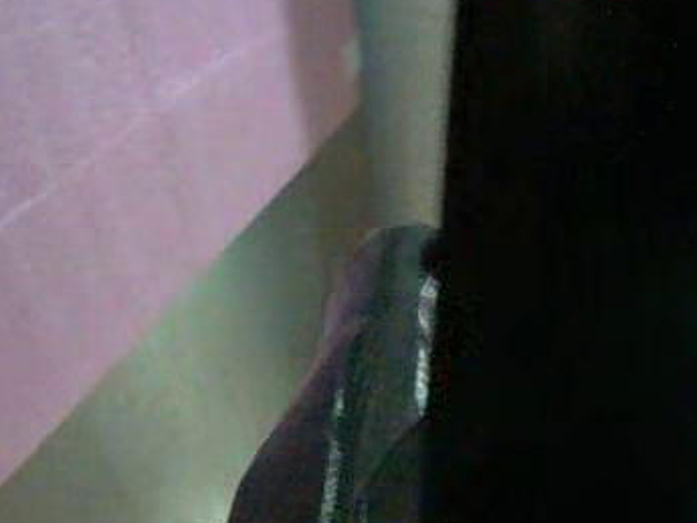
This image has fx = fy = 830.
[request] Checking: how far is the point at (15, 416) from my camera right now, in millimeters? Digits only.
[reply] 430
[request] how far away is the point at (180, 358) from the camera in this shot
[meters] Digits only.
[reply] 0.578
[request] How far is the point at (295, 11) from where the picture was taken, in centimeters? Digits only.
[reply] 60.0
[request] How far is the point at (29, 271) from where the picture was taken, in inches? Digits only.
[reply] 16.6
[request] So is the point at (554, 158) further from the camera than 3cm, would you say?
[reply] yes
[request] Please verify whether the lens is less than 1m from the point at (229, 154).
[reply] yes
